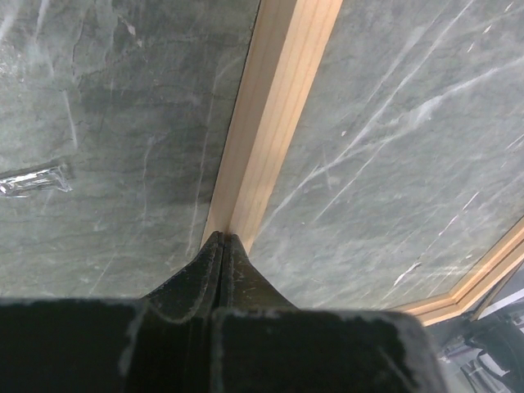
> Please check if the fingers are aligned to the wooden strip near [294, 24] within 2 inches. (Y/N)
N
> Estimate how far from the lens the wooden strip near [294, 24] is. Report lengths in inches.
4.3 inches
